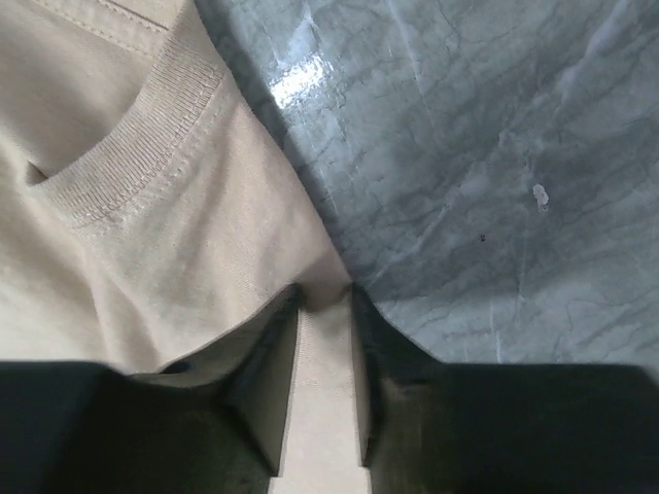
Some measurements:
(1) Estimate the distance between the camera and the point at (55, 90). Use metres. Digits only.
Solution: 0.129
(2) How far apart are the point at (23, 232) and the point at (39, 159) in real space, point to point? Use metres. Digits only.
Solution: 0.044
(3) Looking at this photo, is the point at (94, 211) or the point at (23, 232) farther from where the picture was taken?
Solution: point at (23, 232)
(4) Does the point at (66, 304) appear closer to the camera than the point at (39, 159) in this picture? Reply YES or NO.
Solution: NO
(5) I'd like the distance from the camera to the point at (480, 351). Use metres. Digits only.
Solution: 0.152
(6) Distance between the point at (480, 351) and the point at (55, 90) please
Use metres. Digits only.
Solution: 0.172
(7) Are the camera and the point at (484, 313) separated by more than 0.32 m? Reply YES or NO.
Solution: NO
